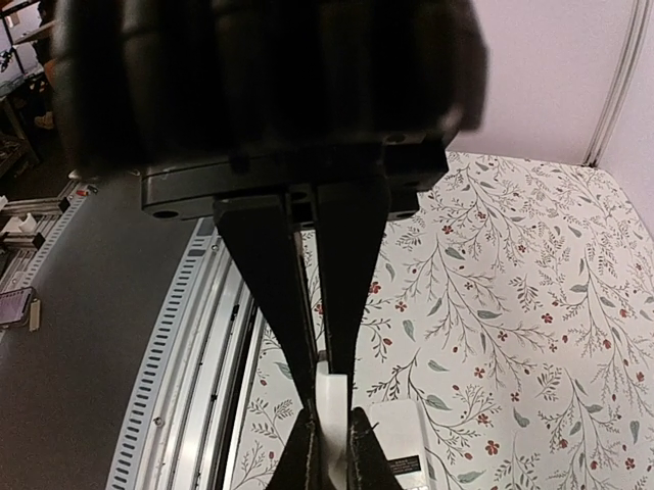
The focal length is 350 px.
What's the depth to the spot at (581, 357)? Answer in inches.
14.2 in
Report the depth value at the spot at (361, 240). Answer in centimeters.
9.4 cm
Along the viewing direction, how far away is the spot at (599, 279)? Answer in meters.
0.439 m
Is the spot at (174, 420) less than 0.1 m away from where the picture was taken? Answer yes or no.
No
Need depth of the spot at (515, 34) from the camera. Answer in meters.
0.526 m
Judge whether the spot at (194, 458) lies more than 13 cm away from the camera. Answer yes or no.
Yes
